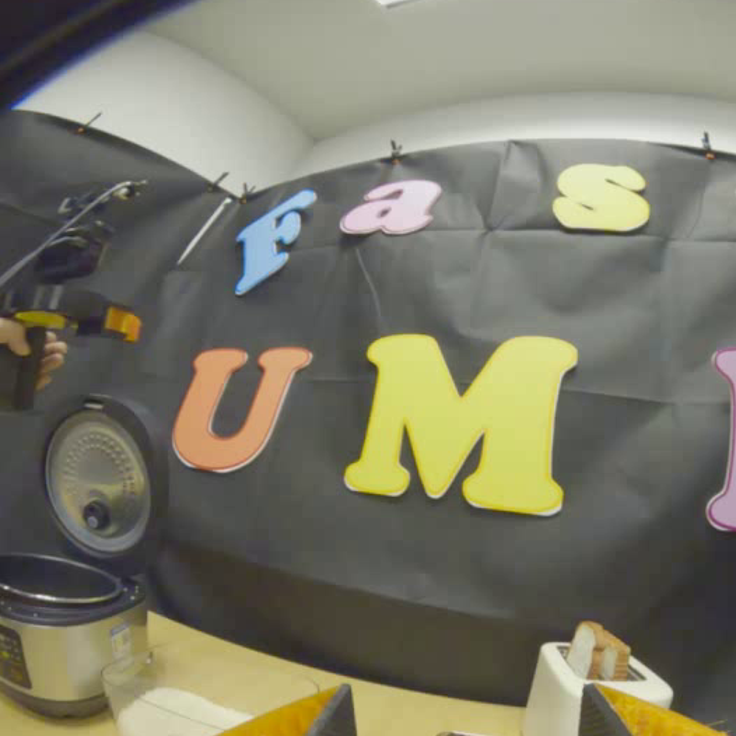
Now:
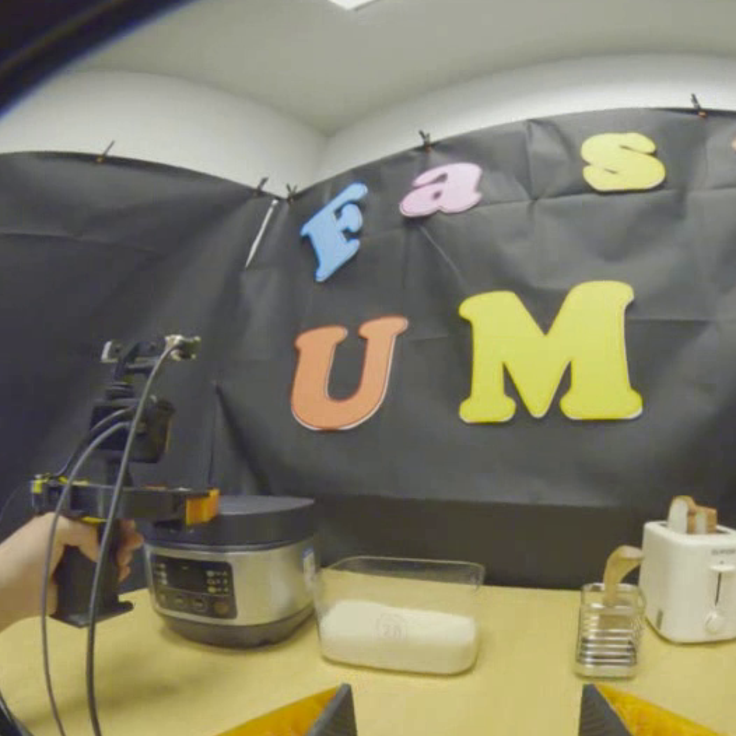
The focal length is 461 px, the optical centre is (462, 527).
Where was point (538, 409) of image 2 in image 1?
[435, 487]
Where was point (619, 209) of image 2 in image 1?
[584, 251]
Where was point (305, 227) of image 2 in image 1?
[244, 231]
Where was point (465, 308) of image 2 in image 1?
[374, 350]
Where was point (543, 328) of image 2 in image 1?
[460, 386]
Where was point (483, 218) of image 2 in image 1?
[425, 245]
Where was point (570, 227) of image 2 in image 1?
[521, 267]
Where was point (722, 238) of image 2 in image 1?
[700, 301]
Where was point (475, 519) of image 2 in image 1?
[338, 607]
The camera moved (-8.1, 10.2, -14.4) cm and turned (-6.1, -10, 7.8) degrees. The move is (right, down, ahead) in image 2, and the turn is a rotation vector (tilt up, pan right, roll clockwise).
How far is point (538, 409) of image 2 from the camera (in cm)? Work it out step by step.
Match in image 1: (435, 487)
Lens distortion: too large to triangulate
Depth by eye ≈ 82.9 cm
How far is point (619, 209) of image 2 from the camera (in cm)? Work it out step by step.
Match in image 1: (584, 251)
Lens distortion: too large to triangulate
Depth by eye ≈ 71.5 cm
